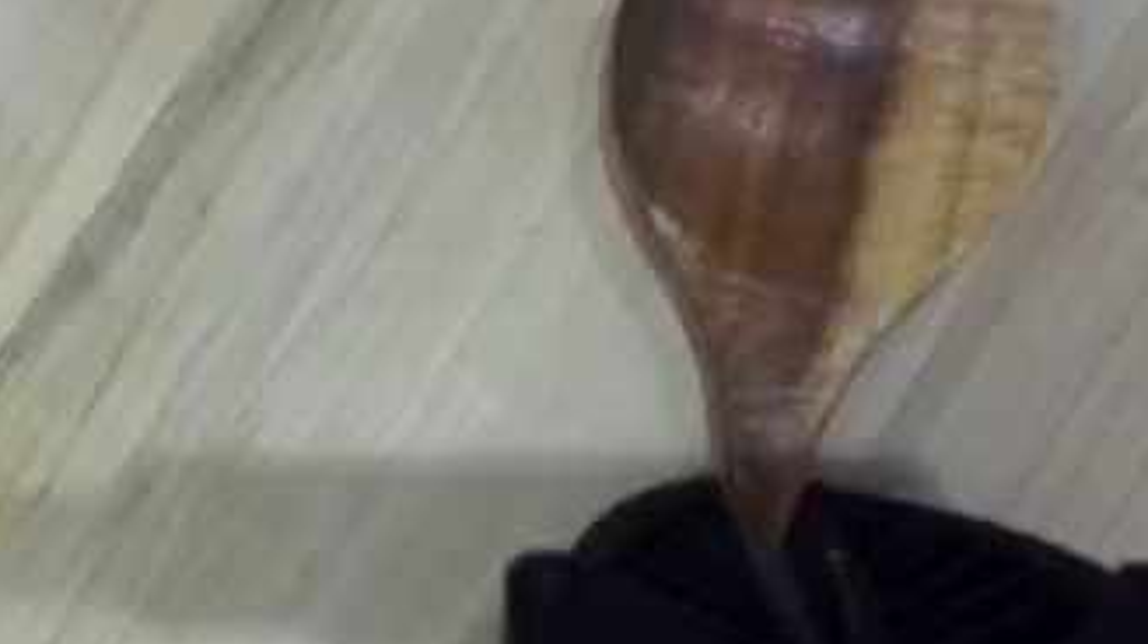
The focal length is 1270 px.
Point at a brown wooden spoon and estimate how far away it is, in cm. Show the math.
Location: (831, 43)
Edges: (612, 36), (946, 261)
Apparent span = sqrt((946 - 612)**2 + (261 - 36)**2) = 403 px
Physical span ~ 5.9 cm
Distance = focal length * physical span / apparent span = 1270 * 5.9 / 403 = 18.6 cm
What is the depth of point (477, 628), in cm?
21.7
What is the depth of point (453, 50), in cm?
22.8
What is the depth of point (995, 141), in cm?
18.7
